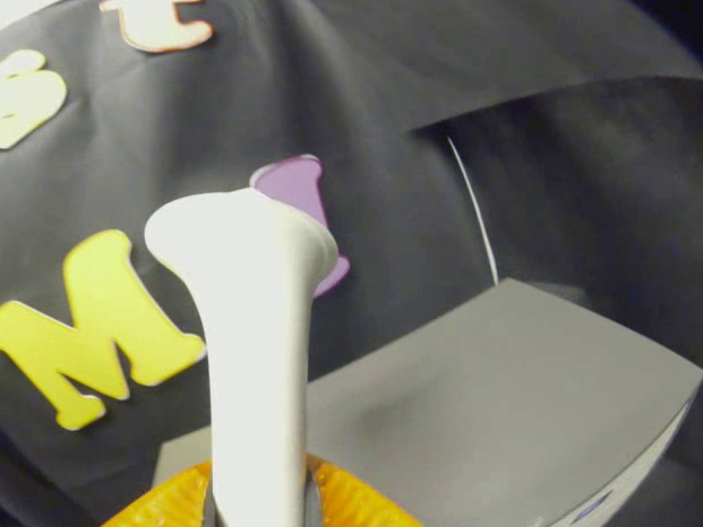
**Question:** Which would the camera see as farther away: the white garment steamer @ [255, 355] or the point at [78, 359]?
**Answer:** the point at [78, 359]

**Question:** Distance to the point at [314, 92] exceeds distance to the point at [254, 420] by how much? Round it.
**Answer:** 0.51 m

**Question:** Let me know whether the point at [164, 428] is farther from the camera than 0.84 m. Answer yes or no.
**Answer:** no

